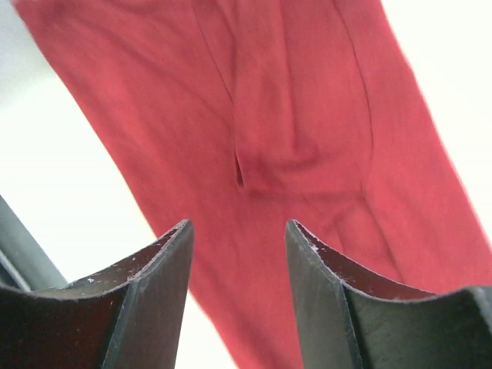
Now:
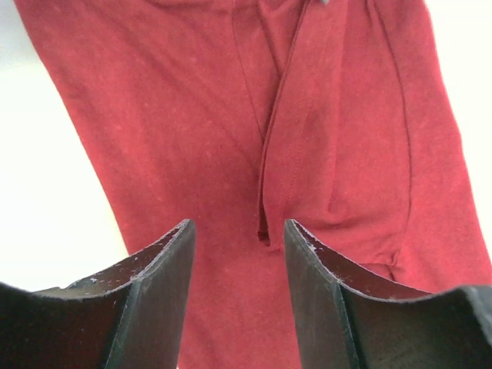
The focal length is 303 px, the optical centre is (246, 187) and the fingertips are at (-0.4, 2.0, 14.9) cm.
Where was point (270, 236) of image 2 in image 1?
[243, 178]
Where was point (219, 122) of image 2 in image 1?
[194, 93]
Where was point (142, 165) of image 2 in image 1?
[140, 137]
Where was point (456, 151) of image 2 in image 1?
[409, 81]
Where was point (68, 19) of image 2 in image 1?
[67, 34]
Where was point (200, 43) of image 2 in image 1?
[170, 33]
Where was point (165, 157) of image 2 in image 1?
[156, 128]
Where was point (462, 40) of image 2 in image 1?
out of view
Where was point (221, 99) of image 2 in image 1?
[194, 76]
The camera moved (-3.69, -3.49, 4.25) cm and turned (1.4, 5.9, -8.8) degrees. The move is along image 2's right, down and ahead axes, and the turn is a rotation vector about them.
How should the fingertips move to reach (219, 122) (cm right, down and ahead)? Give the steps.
Match in image 1: (194, 93)
Lens distortion: small
Without the rotation = (194, 93) rotated by (-1.4, -5.9, 8.8) degrees = (177, 90)
Disparity in x = 177 - 219 = -42 px
Pixels from centre = 177 - 246 = -69 px
Depth = (focal length * move right - pixels from centre * move ahead) / disparity = (303 * (-3.69) - (-69) * 4.25) / (-42) = (-1118.07 - (-293.25)) / (-42) = -824.82 / (-42) = 19.6 cm
Right of the camera = (x - centre x) * depth / focal length = (219 - 246) * 19.6 / 303 = -1.7 cm
Down from the camera = (y - centre y) * depth / focal length = (122 - 187) * 19.6 / 303 = -4.2 cm
From the fingertips = (right, down, depth) - fingertips = (-1.7, -4.2, 19.6) - (-0.4, 2.0, 14.9) = (-1.3, -6.2, 4.7) cm
Between the fingers? no
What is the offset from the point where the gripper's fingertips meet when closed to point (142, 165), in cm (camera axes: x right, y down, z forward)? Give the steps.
Match in image 1: (140, 137)
Lens distortion: small
Without the rotation = (140, 137) rotated by (-1.4, -5.9, 8.8) degrees = (113, 124)
Disparity in y = 124 - 165 = -41 px
Pixels from centre = 124 - 187 = -63 px
Depth = (focal length * move down - pixels from centre * move ahead) / disparity = (303 * (-3.49) - (-63) * 4.25) / (-41) = (-1057.47 - (-267.75)) / (-41) = -789.72 / (-41) = 19.3 cm
Right of the camera = (x - centre x) * depth / focal length = (142 - 246) * 19.3 / 303 = -6.6 cm
Down from the camera = (y - centre y) * depth / focal length = (165 - 187) * 19.3 / 303 = -1.4 cm
From the fingertips = (right, down, depth) - fingertips = (-6.6, -1.4, 19.3) - (-0.4, 2.0, 14.9) = (-6.2, -3.4, 4.4) cm
Between the fingers? no
